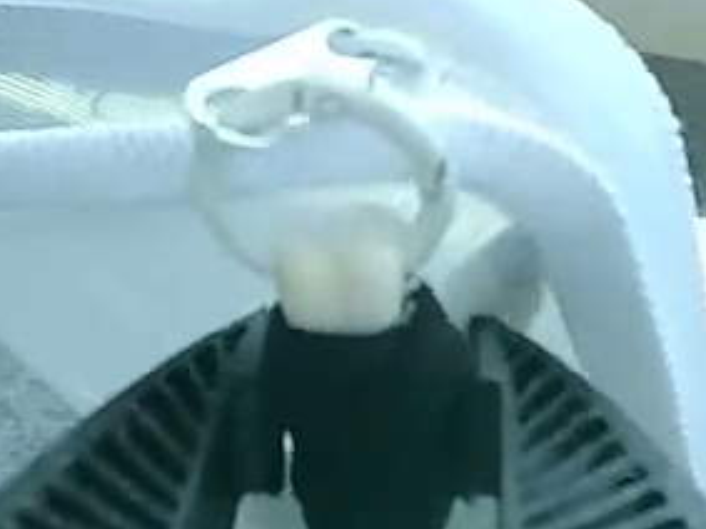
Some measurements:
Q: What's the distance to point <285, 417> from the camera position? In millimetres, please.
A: 120 millimetres
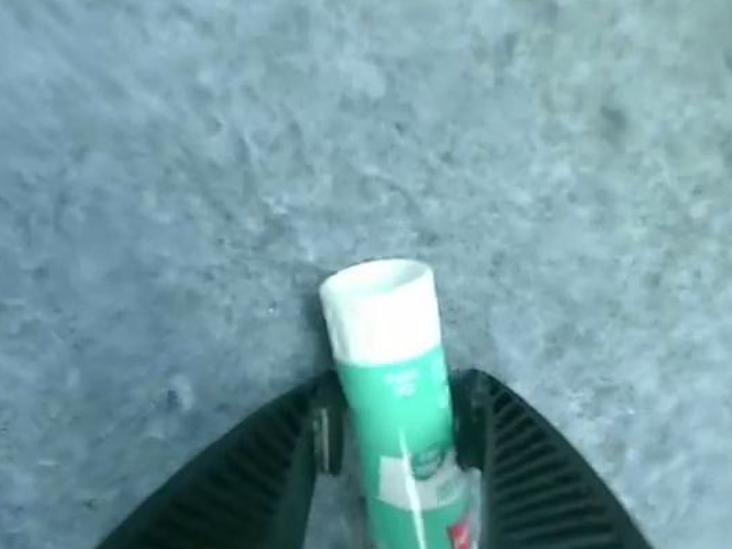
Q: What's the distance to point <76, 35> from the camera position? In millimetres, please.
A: 108 millimetres
